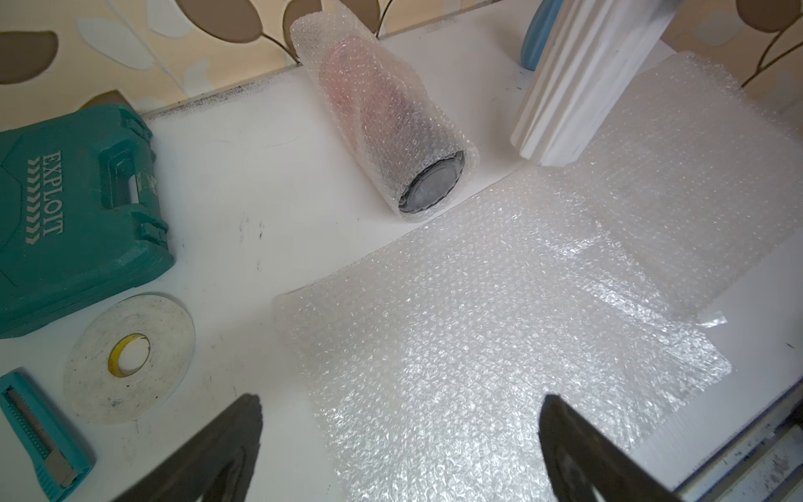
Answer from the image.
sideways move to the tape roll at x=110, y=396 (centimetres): 29.4 left
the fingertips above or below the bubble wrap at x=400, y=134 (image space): below
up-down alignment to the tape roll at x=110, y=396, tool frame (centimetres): 16.5 down
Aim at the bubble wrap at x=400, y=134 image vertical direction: up
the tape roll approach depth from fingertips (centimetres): 12.7
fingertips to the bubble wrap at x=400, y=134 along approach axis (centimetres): 26.1
